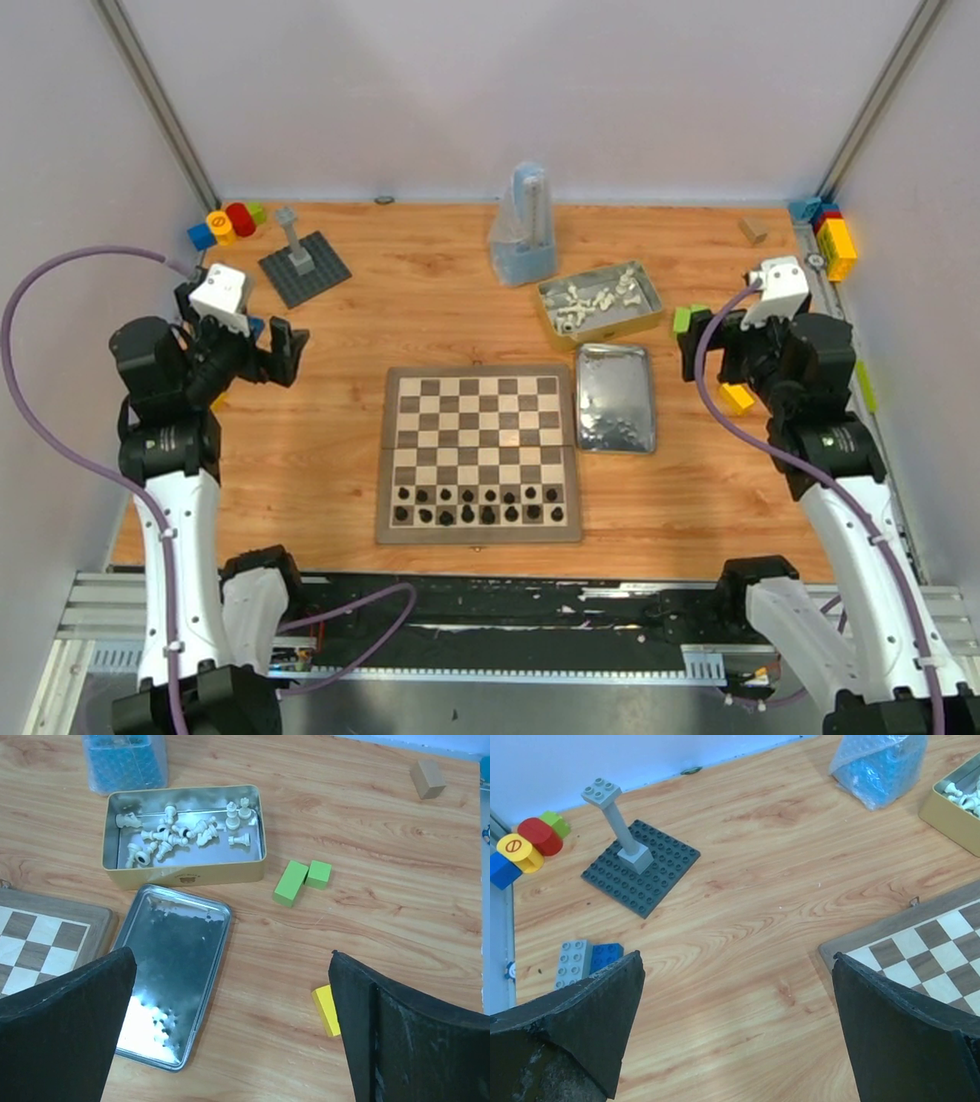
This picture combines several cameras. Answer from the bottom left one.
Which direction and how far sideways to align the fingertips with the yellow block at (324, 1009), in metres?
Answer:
right: 0.090 meters
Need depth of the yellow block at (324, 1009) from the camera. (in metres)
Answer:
0.340 meters
